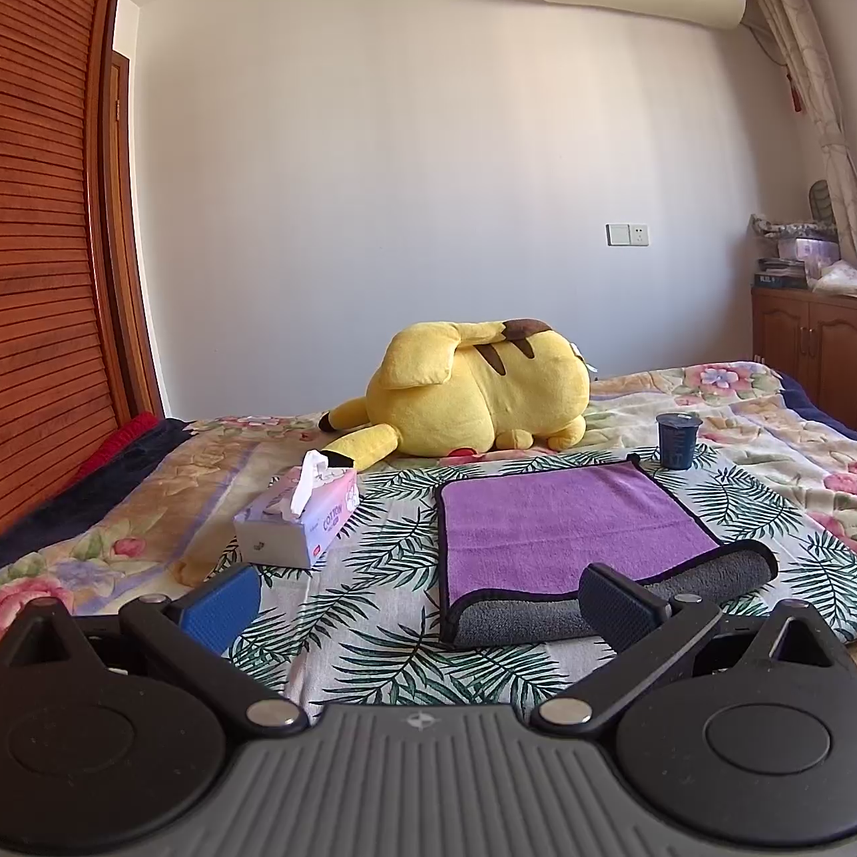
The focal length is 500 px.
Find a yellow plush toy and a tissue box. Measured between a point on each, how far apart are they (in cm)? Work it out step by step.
Yellow plush toy: pixel (478, 397), depth ≈ 78.8 cm
Tissue box: pixel (301, 518), depth ≈ 46.9 cm
Offset across the image ≈ 25.5 cm
Depth offset = 78.8 - 46.9 = 31.9 cm
Distance = sqrt(offset across the image^2 + depth offset^2) = sqrt(25.5^2 + 31.9^2) = 40.8 cm
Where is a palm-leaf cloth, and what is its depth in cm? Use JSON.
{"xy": [378, 577], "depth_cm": 44.3}
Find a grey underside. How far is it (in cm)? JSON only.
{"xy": [551, 613], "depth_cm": 34.8}
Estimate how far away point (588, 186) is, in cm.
154.6
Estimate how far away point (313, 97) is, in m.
1.450
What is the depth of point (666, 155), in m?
1.480
